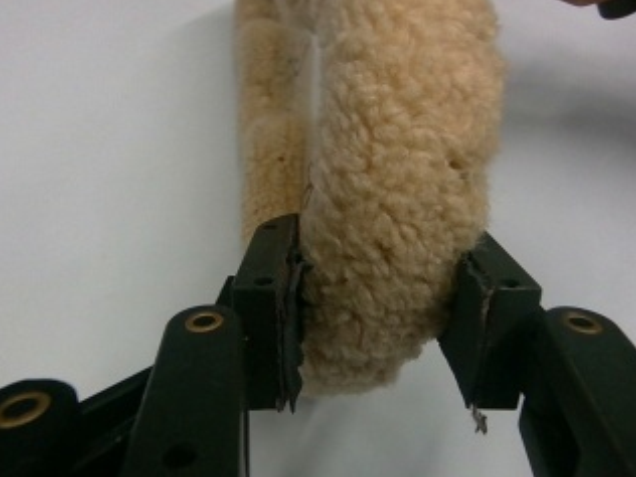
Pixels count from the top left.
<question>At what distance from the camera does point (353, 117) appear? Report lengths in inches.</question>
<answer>Point (353, 117) sits about 3.2 in away.</answer>
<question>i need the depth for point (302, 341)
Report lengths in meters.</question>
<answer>I'd estimate 0.093 m.</answer>
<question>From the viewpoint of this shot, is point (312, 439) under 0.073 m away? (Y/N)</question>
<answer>N</answer>
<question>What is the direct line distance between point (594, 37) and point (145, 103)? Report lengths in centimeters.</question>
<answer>Just about 32.1 cm.</answer>
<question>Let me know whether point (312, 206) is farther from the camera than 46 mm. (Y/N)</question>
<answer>Y</answer>
